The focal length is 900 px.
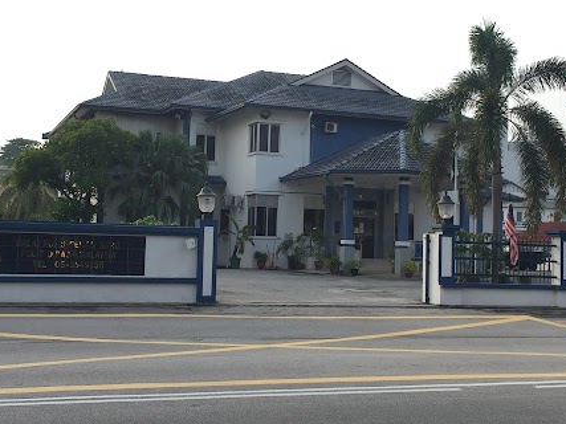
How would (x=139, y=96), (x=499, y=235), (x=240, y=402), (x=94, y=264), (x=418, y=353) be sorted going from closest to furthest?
(x=240, y=402) → (x=418, y=353) → (x=94, y=264) → (x=499, y=235) → (x=139, y=96)

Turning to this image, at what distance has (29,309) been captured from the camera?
18.1m

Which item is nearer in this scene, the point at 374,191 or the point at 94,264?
the point at 94,264

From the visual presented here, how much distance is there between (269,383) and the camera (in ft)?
31.1

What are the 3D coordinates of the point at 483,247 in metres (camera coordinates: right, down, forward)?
(5.13, 0.89, 22.99)

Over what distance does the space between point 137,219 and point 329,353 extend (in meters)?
25.2

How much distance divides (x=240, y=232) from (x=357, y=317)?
2030cm

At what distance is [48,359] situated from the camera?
1093 centimetres

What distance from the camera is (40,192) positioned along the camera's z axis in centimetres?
3803

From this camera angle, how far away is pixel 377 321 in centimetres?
1800

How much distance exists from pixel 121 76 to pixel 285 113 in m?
11.6

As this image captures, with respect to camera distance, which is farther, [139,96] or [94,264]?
[139,96]

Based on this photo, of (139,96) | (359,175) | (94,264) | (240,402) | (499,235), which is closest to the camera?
(240,402)

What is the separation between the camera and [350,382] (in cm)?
978

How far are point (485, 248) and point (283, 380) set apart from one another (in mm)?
14326

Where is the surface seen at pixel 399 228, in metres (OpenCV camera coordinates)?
(4.56, 0.64, 35.05)

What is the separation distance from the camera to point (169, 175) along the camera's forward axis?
123ft

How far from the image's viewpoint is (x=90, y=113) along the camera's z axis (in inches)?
1667

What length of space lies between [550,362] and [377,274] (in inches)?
927

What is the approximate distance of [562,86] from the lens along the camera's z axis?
2714 cm

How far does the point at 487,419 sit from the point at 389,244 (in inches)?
1249

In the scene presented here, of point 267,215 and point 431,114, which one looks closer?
point 431,114

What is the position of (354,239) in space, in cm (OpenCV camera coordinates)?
(312, 117, 3912)
